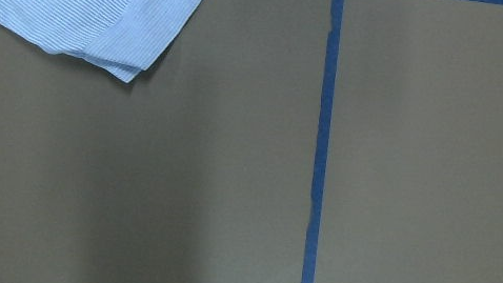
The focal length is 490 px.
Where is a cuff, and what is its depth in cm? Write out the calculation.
Pixel: (165, 1)
Opposite edges: (127, 7), (169, 42)
Size in pixels = √((169 − 127)² + (42 − 7)²) = 55 px
Actual size ≈ 4.2 cm
Depth = focal length × actual size / size in pixels = 490 × 4.2 / 55 = 37.4 cm
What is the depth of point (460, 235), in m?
0.398
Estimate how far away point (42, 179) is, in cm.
38.3
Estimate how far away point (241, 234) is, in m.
0.389
